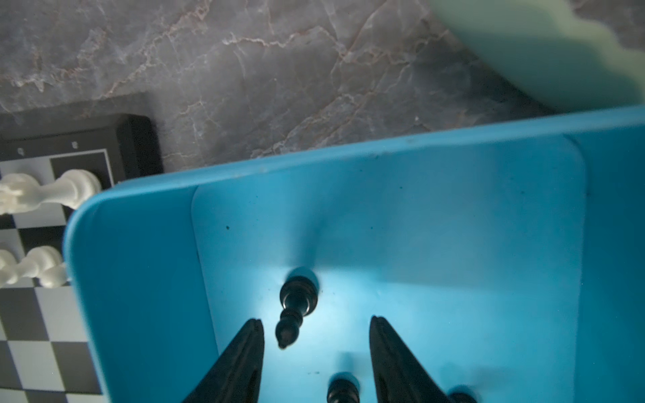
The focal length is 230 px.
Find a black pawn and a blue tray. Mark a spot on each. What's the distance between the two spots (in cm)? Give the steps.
Black pawn: pixel (299, 293), depth ≈ 10.7 cm
Blue tray: pixel (473, 234), depth ≈ 10.3 cm
Offset across the image ≈ 8.4 cm
Depth offset = 10.7 − 10.3 = 0.4 cm
Distance = √(offset across the image² + depth offset²) = √(8.4² + 0.4²) = 8.4 cm
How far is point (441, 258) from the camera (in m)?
0.107
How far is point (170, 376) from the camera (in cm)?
9.6
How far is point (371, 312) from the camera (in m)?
0.116
